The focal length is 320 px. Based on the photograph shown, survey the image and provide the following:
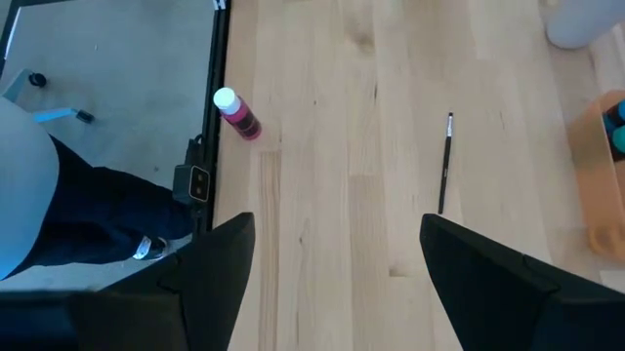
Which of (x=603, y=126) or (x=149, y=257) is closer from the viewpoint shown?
(x=603, y=126)

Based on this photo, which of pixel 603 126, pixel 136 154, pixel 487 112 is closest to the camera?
pixel 603 126

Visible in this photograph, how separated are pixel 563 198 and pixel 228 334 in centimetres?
44.9

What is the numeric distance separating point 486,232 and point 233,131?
37.1 centimetres

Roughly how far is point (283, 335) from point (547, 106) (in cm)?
45.4

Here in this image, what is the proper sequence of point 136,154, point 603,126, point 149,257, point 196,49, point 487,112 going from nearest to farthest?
point 603,126, point 487,112, point 149,257, point 136,154, point 196,49

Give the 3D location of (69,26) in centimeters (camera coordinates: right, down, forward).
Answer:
(-132.8, -80.8, 173.1)

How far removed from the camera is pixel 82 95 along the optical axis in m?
1.593

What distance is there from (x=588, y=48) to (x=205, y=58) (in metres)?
1.485

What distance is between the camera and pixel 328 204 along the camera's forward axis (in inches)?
16.79

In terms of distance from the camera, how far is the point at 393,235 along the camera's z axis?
0.404 metres

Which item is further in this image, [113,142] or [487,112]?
[113,142]

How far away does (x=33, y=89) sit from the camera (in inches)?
64.83

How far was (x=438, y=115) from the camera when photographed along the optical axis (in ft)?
1.430

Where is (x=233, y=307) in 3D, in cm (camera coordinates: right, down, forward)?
(-2.1, 3.7, 8.7)

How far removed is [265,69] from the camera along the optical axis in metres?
0.497

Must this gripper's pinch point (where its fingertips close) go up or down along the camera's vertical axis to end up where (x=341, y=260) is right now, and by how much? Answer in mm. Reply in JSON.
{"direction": "down", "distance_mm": 93}

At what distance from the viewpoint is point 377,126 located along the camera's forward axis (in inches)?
17.51

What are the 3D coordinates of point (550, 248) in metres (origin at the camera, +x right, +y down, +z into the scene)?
(0.284, 0.089, 0.373)

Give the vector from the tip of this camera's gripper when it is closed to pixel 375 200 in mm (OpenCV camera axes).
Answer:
(74, 17, 309)

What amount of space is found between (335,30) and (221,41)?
188 mm

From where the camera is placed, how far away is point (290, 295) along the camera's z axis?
1.324ft

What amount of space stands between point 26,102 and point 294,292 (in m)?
1.965

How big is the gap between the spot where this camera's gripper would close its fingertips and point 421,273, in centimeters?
32.2

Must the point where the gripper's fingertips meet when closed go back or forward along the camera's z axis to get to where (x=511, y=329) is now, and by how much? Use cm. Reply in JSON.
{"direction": "back", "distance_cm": 4.4}

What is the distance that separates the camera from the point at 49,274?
4.430 ft

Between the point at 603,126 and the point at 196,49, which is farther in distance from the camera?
the point at 196,49
